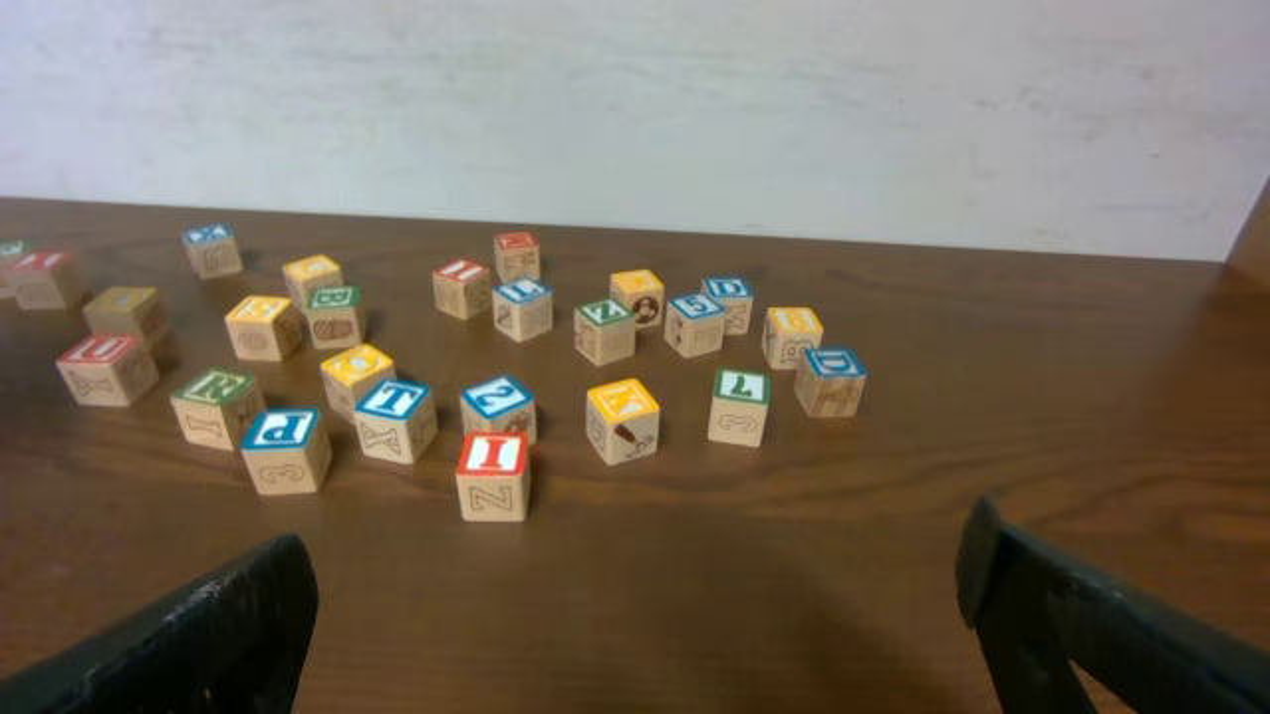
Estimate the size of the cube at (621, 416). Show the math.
Physical size ≈ 4.1 cm
Edges: (612, 383), (633, 457)
Size in the image = √((633 − 612)² + (457 − 383)²) = 77 px
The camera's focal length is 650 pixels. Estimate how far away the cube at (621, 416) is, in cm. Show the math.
Depth = focal length × physical size ÷ size in the image = 650 × 4.1 ÷ 77 = 34.6 cm
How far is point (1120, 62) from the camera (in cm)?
52.4
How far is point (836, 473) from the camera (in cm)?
34.1
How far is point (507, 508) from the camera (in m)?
0.30
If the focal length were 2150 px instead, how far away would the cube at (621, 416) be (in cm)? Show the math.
Depth = focal length × physical size ÷ size in the image = 2150 × 4.1 ÷ 77 = 114.5 cm
